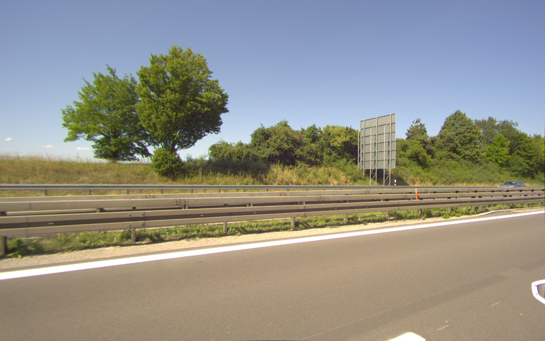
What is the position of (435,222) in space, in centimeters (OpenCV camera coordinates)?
(509, 153, 886)

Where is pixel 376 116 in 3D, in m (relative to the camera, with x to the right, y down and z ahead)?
(12.28, -6.52, 33.76)

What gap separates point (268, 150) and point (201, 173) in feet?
27.2

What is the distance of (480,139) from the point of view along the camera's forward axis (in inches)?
2415

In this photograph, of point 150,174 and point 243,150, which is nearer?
point 150,174

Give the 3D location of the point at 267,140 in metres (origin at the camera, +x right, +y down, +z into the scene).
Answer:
(-0.81, -3.34, 30.56)

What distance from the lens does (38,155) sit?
19.8 metres

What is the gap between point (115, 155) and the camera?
1077 inches

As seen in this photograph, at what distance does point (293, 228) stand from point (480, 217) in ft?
25.2

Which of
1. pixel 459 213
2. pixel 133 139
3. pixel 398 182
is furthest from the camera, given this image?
pixel 398 182

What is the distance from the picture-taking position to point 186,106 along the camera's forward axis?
21419 millimetres

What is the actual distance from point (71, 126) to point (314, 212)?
23643mm

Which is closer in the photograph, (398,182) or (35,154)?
(35,154)

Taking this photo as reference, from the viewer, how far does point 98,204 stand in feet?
17.8

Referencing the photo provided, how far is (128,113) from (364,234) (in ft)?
91.2

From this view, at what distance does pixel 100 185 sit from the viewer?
1681 cm

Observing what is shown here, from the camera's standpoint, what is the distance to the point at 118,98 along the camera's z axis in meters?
24.3

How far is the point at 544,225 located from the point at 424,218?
3.36 meters

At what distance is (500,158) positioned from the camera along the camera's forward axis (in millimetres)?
59248

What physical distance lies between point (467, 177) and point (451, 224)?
154 ft

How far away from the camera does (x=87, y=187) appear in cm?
1648

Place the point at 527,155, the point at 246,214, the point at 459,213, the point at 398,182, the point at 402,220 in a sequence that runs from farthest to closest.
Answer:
the point at 527,155 → the point at 398,182 → the point at 459,213 → the point at 402,220 → the point at 246,214

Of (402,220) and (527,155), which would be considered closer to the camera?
(402,220)
